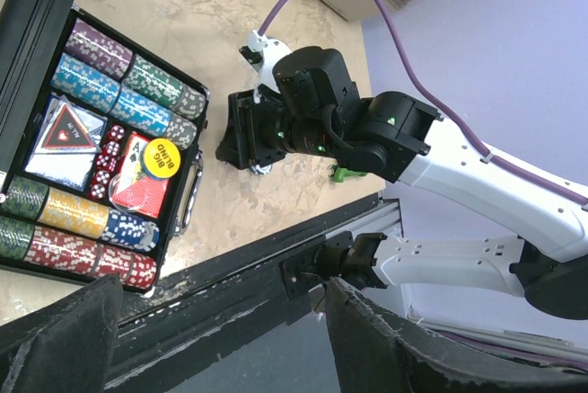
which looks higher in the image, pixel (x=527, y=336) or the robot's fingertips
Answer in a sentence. In the image, the robot's fingertips appear higher than pixel (x=527, y=336).
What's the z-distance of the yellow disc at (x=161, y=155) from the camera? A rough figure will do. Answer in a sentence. The camera is separated from the yellow disc at (x=161, y=155) by 0.49 metres.
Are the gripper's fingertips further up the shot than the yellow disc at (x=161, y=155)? No.
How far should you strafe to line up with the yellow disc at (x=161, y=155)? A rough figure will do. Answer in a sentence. The sideways correction needed to align the end effector with the yellow disc at (x=161, y=155) is 0.10 metres to the left.
